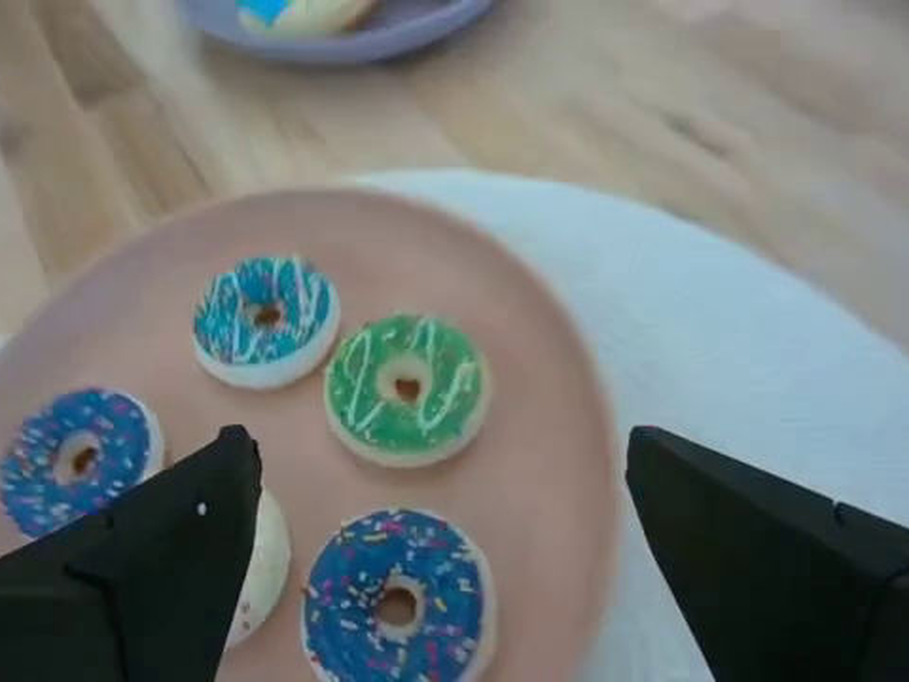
Would it be a mistake to describe the mini green donut located at (406, 377) as being to the left of the blue sprinkled mini donut located at (266, 315) in this photo?

yes

Starting at the mini green donut located at (406, 377) and applying the offset to the blue sprinkled mini donut located at (266, 315) twice, on which side of the blue sprinkled mini donut located at (266, 315) do you land, right or left?

left

